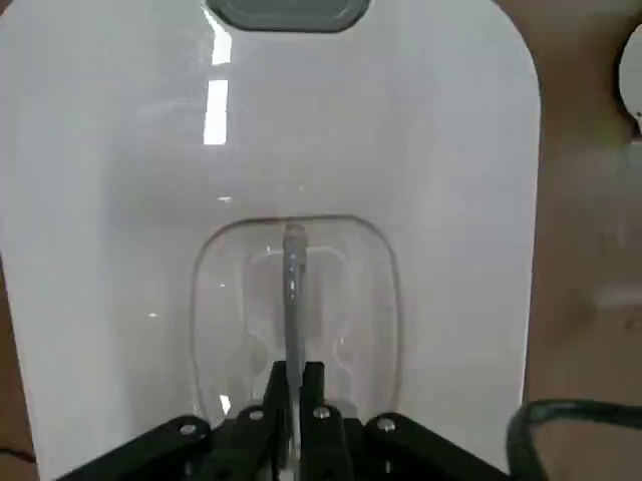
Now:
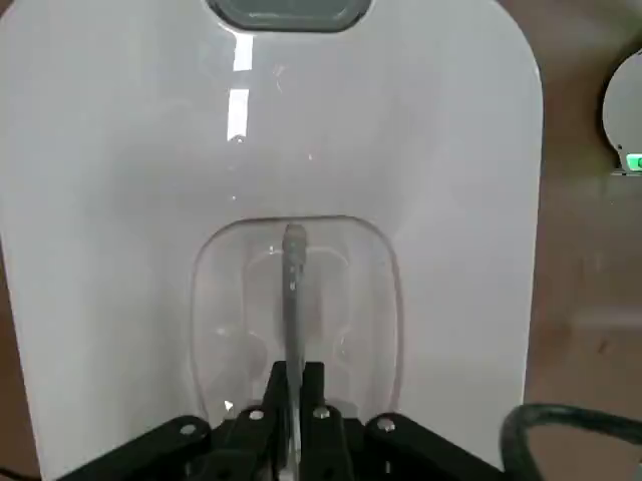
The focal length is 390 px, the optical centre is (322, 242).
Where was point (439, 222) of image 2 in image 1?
[449, 163]
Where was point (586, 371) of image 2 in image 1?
[612, 350]
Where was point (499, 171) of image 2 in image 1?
[508, 108]
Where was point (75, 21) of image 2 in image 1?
out of view
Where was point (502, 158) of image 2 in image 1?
[510, 94]
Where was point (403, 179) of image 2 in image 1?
[410, 119]
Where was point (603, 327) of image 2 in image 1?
[628, 303]
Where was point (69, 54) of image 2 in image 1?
out of view
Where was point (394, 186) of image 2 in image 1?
[401, 126]
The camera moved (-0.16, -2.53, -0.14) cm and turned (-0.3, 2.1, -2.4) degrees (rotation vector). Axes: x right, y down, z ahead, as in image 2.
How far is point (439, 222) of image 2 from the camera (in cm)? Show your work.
Same point in image 1: (449, 163)
Lens distortion: small
With the camera's turn undone = (449, 163) rotated by (0.3, -2.1, 2.4) degrees = (437, 167)
Shift in y = 167 - 222 = -55 px
Pixels from centre = 167 - 242 = -75 px
Depth = (focal length * move down - pixels from centre * move ahead) / shift = (390 * (-2.53) - (-75) * (-0.14)) / (-55) = (-986.7 - 10.5) / (-55) = -997.2 / (-55) = 18.1 cm
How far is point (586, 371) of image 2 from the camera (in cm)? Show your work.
Same point in image 1: (612, 350)
Lens distortion: small
With the camera's turn undone = (612, 350) rotated by (0.3, -2.1, 2.4) degrees = (585, 356)
Shift in y = 356 - 371 = -15 px
Pixels from centre = 356 - 242 = 114 px
Depth = (focal length * move down - pixels from centre * move ahead) / shift = (390 * (-2.53) - 114 * (-0.14)) / (-15) = (-986.7 - (-15.96)) / (-15) = -970.74 / (-15) = 64.7 cm
